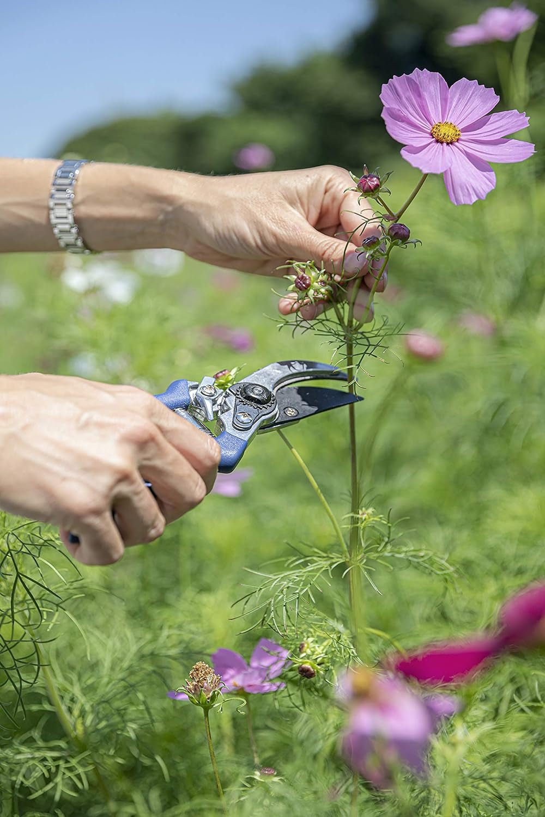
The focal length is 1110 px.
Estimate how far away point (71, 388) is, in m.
0.53
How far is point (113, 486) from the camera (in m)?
0.51
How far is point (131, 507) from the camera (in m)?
0.52
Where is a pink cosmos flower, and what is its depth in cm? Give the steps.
Pixel: (453, 132)
Endpoints: (382, 86), (521, 161)
Size in the image = √((521 - 382)² + (161 - 86)²) = 158 px
Actual size ≈ 7.7 cm
Depth = focal length × actual size / size in the image = 1110 × 7.7 / 158 = 54.1 cm
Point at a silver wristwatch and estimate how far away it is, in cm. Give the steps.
Pixel: (66, 207)
Endpoints: (64, 161), (68, 251)
Size in the image = √((68 - 64)² + (251 - 161)²) = 90 px
Actual size ≈ 6.3 cm
Depth = focal length × actual size / size in the image = 1110 × 6.3 / 90 = 77.7 cm
